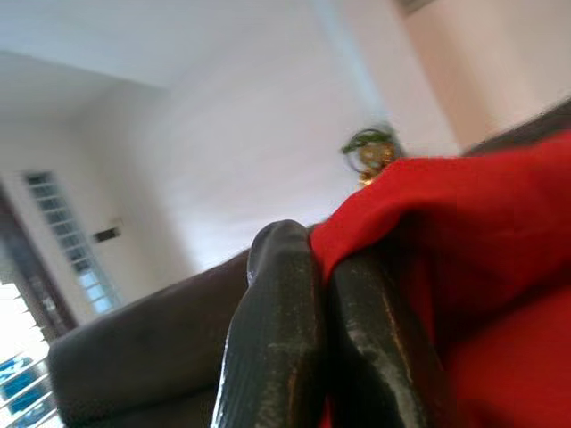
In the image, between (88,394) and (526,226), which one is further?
(88,394)

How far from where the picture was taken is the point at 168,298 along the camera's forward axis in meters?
0.835

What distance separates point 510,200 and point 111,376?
3.183 ft

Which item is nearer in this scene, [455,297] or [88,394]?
[455,297]

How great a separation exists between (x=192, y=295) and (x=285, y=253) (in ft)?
2.601

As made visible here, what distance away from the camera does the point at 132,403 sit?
83.9 centimetres

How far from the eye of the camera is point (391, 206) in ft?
0.225

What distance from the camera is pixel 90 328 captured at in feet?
2.980

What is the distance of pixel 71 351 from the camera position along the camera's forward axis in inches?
35.51

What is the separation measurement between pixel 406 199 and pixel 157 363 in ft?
2.863

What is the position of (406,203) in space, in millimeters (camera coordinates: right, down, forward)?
(23, -2, 68)

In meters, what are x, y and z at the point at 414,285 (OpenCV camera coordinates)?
(0.025, 0.014, 0.070)

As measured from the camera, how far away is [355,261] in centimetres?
6.4

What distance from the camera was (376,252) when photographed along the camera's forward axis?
0.067m

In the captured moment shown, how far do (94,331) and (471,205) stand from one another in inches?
39.91

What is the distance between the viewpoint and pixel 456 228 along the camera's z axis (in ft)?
0.230

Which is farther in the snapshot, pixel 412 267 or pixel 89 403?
pixel 89 403

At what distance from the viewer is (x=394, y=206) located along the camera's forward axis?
0.225 ft

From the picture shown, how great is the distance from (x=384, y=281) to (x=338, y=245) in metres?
0.011

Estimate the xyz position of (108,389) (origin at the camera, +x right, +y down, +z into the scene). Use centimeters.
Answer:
(-41.7, 41.5, 84.4)
